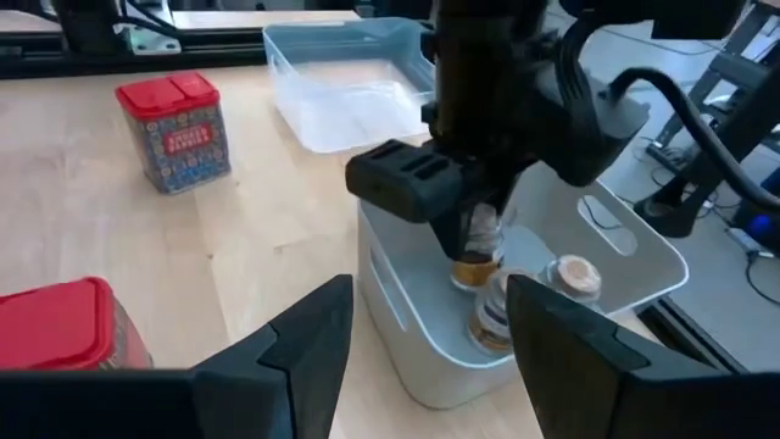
Prompt: Quick one: lateral offset from the jaws to the pale bin at (402, 318)?
Response: Just about 0.4 centimeters left.

Prompt: In this wrist-cam shot, should you move up or down to point straight at the pale bin at (402, 318)?
Response: I'd say down.

Prompt: how far forward along the gripper's axis is the pale bin at (402, 318) relative to the finger tips
Response: I'd say 9.3 centimeters.

